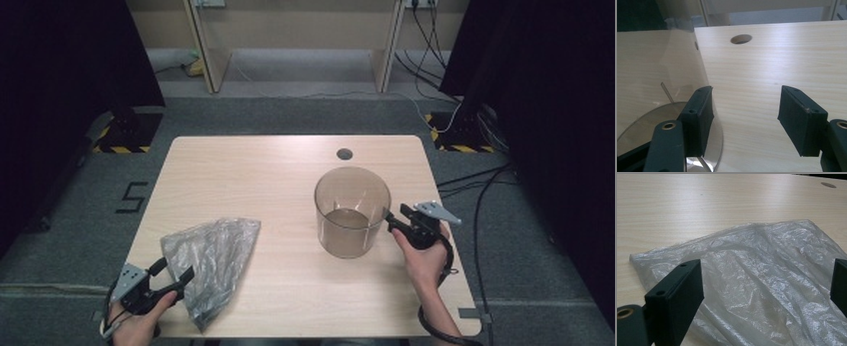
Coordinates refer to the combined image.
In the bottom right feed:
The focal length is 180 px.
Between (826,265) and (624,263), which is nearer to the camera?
(624,263)

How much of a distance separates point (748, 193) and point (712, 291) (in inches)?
10.47

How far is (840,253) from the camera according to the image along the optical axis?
0.226 metres

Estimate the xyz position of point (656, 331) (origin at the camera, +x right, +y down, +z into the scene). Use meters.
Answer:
(-0.028, 0.027, 0.070)

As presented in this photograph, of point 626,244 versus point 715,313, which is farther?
point 626,244

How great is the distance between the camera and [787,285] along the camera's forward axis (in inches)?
6.74

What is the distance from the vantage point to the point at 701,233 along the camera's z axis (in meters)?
0.230

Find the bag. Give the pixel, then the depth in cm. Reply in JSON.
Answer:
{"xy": [765, 248], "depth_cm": 21.7}

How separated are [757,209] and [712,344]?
23.8cm

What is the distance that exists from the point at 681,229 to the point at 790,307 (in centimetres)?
16.1

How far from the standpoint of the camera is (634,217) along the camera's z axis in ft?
0.793

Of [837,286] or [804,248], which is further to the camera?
[804,248]

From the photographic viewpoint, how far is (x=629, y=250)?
19.3cm

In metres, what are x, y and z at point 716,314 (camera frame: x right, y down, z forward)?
(-0.012, 0.042, 0.140)

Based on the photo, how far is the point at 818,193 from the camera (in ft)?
1.396

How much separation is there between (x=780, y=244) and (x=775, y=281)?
70 mm

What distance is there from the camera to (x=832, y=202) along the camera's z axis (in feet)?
1.263

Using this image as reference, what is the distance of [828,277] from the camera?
7.33 inches
